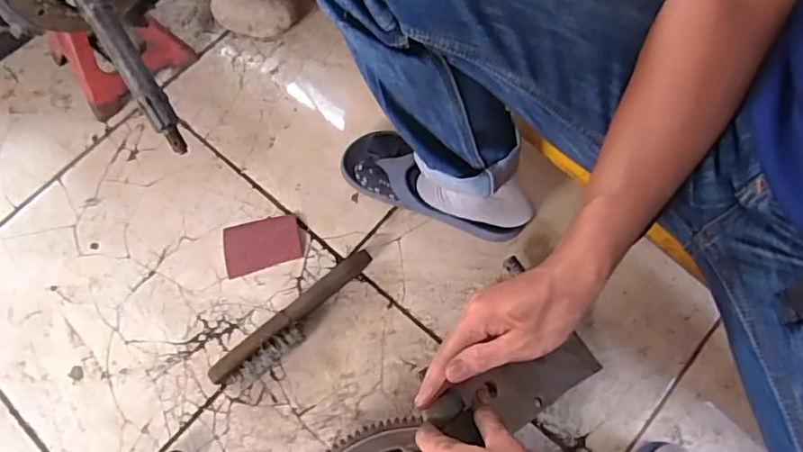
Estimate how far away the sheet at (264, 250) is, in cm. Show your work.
Edges: (223, 256), (304, 236)
Actual span parallel to the image plane ≈ 11.3 cm
Span in pixels = √((304 − 223)² + (256 − 236)²) = 83 px
Focal length ≈ 560 px
Depth = focal length × actual span ÷ span in pixels = 560 × 11.3 ÷ 83 = 76.2 cm
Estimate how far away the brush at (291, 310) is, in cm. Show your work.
Edges: (210, 380), (368, 253)
Actual span parallel to the image plane ≈ 25.3 cm
Span in pixels = √((368 − 210)² + (380 − 253)²) = 203 px
Depth = focal length × actual span ÷ span in pixels = 560 × 25.3 ÷ 203 = 69.8 cm
